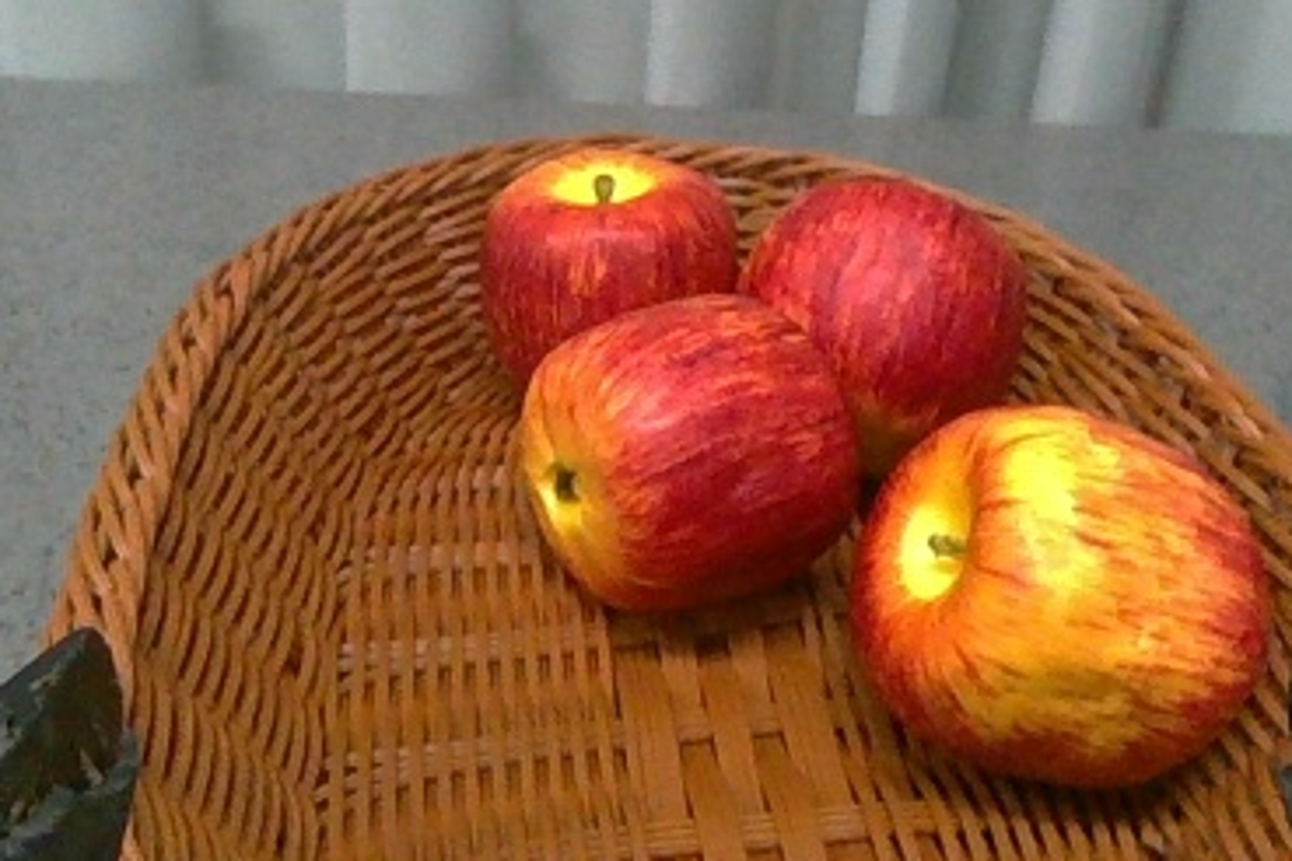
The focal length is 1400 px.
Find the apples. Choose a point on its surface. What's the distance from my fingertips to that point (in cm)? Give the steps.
Where the fingertips would meet: at (697, 610), depth ≈ 10.2 cm
Apples: at (688, 446), depth ≈ 27.6 cm
Forward = object depth − fingertip depth = 27.6 − 10.2 = 17.4 cm
Right of the fingertips ≈ 1.6 cm
Down from the fingertips ≈ -0.1 cm
Total distance = √(forward² + right² + down²) = √(17.4² + 1.6² + (-0.1)²) = 17.5 cm
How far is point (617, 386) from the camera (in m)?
0.284
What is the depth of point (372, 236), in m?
0.383
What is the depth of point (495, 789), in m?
0.267
